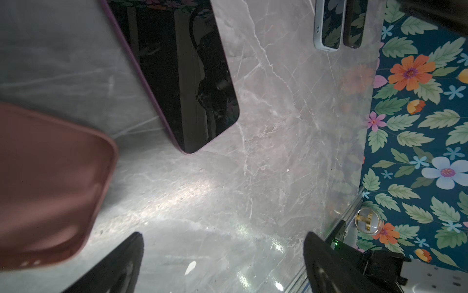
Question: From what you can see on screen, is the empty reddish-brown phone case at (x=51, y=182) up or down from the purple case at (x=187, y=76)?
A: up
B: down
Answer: B

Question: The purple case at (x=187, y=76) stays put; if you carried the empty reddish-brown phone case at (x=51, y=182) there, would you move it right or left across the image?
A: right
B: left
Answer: A

